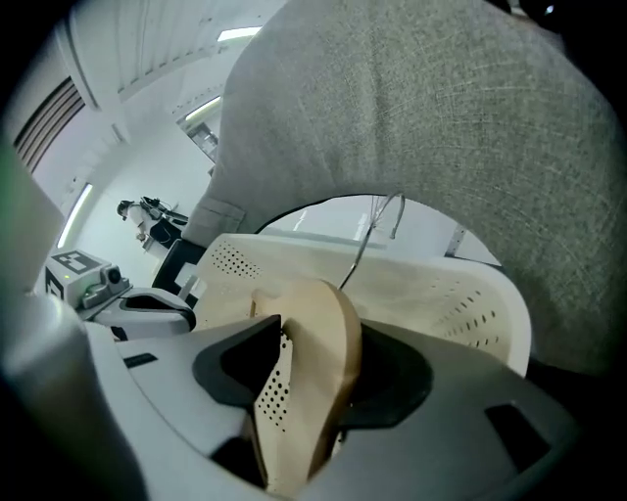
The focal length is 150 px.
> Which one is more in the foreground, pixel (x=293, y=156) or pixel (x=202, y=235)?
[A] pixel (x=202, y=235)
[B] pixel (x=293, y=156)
B
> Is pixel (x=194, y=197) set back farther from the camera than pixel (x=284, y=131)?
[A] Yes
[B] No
A
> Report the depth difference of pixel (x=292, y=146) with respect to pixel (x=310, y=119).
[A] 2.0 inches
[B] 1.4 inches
B
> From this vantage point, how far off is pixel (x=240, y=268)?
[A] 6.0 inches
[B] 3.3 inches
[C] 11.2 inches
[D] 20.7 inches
C
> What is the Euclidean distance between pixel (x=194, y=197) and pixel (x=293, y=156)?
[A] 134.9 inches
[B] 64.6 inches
A
